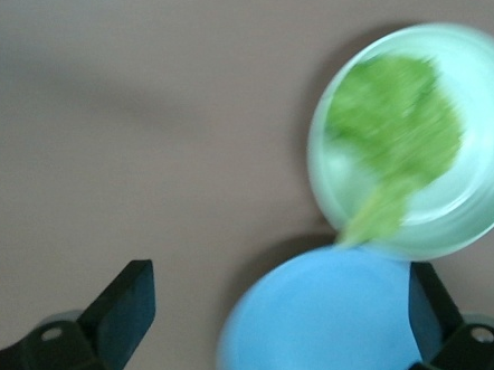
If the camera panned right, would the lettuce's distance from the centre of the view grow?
no
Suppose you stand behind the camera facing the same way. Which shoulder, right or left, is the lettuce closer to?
right
